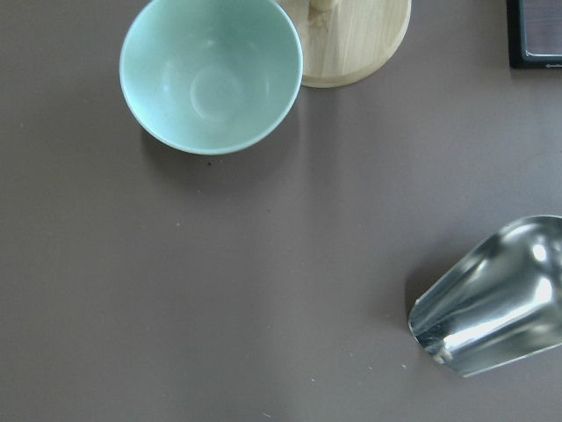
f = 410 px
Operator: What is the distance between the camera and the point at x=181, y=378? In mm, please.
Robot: about 335 mm
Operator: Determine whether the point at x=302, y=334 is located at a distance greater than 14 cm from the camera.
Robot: yes
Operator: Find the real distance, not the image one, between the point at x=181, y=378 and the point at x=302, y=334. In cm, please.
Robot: about 10.6 cm
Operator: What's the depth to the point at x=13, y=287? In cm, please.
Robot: about 34.3 cm
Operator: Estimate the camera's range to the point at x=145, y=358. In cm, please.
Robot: about 33.7 cm
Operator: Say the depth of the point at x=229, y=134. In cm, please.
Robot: about 33.2 cm
